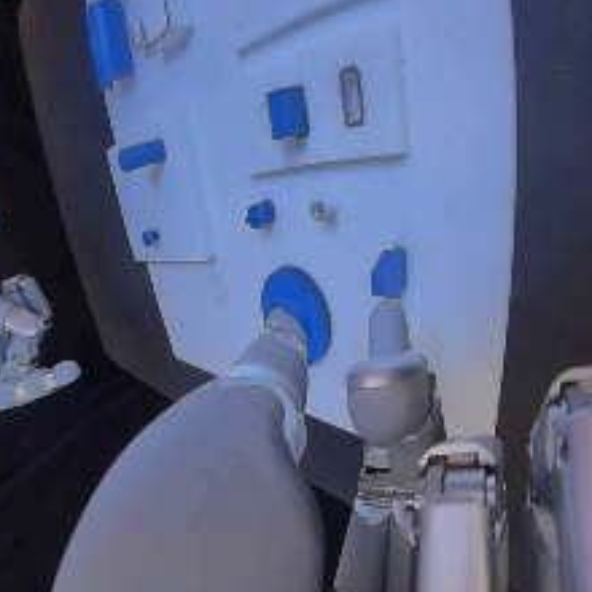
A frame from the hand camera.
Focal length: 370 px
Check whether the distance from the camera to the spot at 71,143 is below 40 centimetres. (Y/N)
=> N.
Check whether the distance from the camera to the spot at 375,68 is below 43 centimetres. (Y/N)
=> Y.
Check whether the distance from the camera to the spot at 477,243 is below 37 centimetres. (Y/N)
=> Y.
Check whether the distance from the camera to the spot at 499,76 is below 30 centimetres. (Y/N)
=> Y.
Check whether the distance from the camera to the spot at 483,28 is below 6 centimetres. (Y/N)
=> N.
